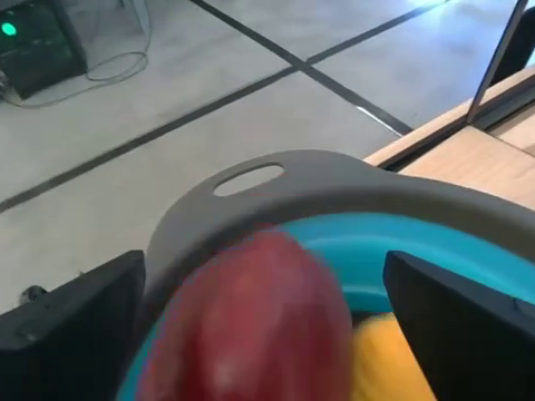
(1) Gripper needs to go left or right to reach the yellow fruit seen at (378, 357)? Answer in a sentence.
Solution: The yellow fruit seen at (378, 357) is positioned to the gripper's right.
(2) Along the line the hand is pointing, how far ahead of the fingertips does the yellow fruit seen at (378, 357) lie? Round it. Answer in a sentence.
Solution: Counting only the direction the gripper points, the yellow fruit seen at (378, 357) is ahead of the jaw tips by 1 cm.
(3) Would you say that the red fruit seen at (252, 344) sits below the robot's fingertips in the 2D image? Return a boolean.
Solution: True.
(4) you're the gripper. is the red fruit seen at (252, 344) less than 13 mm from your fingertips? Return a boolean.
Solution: False
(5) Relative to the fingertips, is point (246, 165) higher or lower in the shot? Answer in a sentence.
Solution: Point (246, 165) is higher in the shot.
